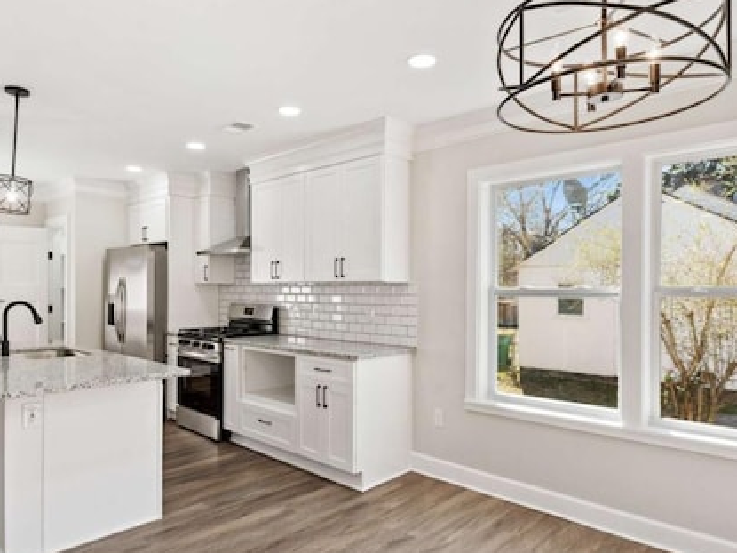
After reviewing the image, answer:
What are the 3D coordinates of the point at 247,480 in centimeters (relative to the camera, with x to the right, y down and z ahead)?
(-84, 142, 383)

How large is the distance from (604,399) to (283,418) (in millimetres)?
2226

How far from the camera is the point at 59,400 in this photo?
2.80 m

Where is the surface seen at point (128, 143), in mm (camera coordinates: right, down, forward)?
(-1942, -1077, 4397)

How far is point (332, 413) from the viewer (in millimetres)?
3785

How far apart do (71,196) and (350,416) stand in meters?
4.14

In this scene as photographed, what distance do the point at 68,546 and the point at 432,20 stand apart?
123 inches

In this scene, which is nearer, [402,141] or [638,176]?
[638,176]

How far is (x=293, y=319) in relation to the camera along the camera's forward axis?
5.07m

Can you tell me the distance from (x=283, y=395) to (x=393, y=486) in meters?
1.23

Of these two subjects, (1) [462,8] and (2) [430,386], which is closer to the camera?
(1) [462,8]

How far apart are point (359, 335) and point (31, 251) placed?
4296 mm

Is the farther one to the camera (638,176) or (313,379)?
(313,379)

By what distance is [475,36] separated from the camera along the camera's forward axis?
2568 millimetres

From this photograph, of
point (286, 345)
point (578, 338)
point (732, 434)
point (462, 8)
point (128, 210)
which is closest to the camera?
point (462, 8)

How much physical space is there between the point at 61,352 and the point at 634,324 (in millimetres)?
3757

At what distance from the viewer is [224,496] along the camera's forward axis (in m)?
3.54

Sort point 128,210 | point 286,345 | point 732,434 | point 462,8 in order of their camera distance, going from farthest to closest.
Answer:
point 128,210 > point 286,345 > point 732,434 > point 462,8

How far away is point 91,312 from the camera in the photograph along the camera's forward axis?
5.95m

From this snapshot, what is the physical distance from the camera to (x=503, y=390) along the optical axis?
12.5 feet

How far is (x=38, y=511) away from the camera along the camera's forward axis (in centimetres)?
272

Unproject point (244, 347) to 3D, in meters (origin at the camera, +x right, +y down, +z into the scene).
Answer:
(-1.03, 0.59, 4.55)

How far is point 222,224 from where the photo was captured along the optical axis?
565 centimetres
